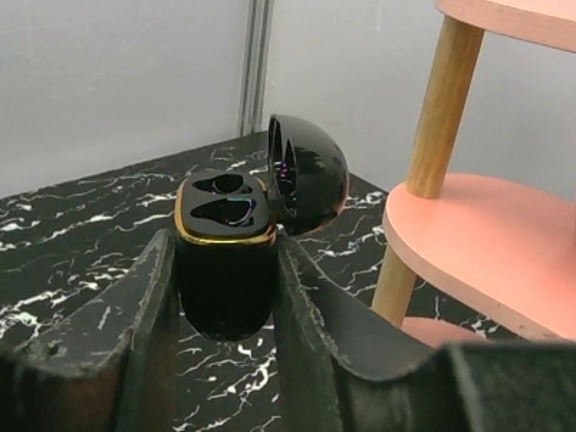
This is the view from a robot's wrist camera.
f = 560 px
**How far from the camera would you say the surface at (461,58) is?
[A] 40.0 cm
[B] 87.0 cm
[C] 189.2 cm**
A

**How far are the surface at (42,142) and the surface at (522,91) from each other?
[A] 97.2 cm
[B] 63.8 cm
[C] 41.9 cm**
B

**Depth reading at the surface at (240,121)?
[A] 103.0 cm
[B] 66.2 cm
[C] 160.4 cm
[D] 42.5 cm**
A

